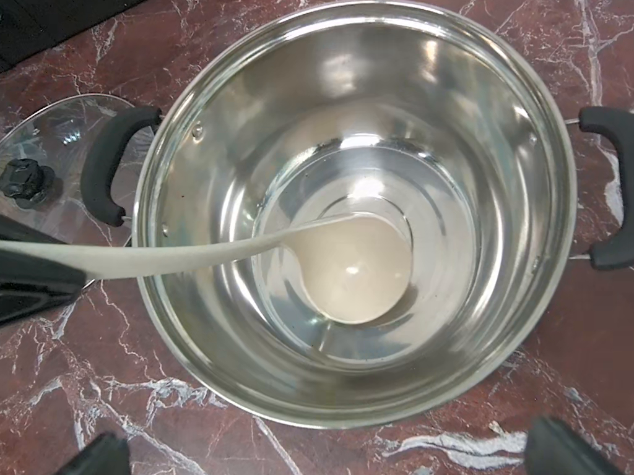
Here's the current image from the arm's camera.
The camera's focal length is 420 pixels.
sideways alignment to the stainless-steel pot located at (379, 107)	right by 4.1 cm
the stainless-steel pot forward separation from fingertips along the tool axis	27.3 cm
